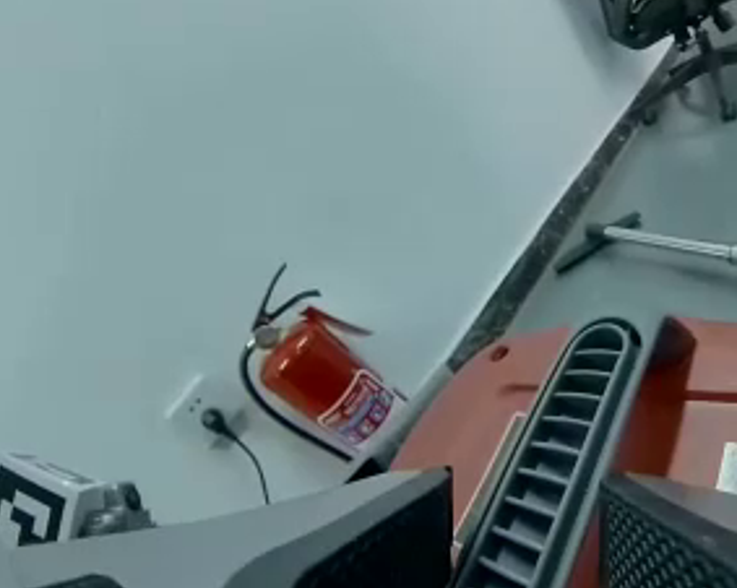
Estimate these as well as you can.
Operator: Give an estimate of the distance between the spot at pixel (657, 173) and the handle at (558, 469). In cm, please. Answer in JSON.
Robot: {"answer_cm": 118.4}
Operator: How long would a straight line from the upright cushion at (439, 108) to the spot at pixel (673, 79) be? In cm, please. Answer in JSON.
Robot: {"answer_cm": null}
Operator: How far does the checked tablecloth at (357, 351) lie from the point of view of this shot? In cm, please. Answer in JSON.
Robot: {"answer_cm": null}
